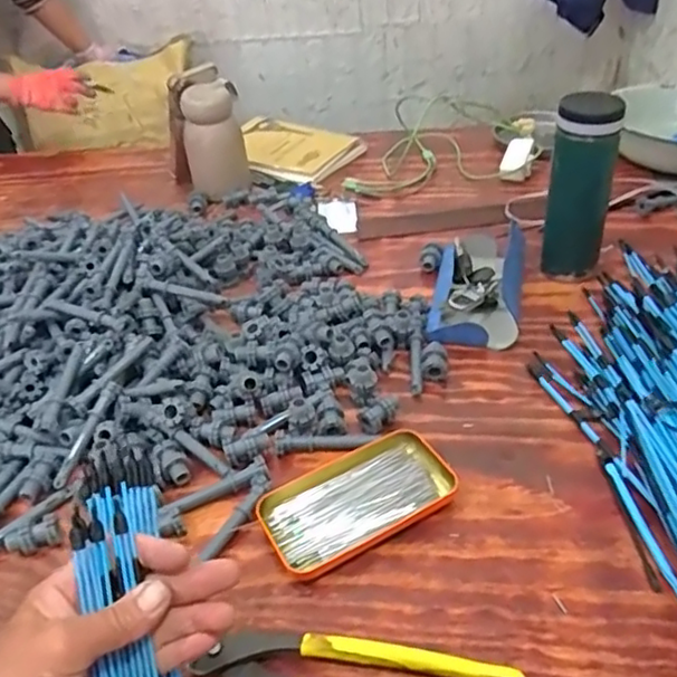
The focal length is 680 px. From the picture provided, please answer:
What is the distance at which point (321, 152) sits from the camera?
1058 mm

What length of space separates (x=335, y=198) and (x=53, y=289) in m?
0.406

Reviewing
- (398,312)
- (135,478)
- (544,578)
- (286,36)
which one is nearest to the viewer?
(135,478)

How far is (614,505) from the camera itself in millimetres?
509

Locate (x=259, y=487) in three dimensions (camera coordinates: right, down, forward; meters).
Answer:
(-0.062, 0.117, 0.532)

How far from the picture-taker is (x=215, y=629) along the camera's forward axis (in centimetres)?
37.4

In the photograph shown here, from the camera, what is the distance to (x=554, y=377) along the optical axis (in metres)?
0.617

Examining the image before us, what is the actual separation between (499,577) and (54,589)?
11.38 inches

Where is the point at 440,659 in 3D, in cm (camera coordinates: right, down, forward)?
(6.3, 19.9, 42.0)

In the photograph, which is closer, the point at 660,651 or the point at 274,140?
the point at 660,651

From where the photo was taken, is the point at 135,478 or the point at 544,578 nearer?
the point at 135,478

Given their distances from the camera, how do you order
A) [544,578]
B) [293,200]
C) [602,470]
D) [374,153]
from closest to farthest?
[544,578] < [602,470] < [293,200] < [374,153]

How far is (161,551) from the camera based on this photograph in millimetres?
375

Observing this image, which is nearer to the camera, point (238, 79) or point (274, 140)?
point (274, 140)

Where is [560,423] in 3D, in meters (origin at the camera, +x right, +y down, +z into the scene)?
(0.191, 0.074, 0.581)

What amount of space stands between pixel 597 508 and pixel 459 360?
0.197 meters

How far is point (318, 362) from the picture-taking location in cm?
63.0

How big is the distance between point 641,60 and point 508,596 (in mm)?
1510

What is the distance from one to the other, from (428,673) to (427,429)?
0.693 feet

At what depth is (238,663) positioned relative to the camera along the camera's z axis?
42.9 cm

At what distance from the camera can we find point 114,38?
79.20 inches

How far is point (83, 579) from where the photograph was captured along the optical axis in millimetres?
369

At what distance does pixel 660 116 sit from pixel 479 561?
0.827m
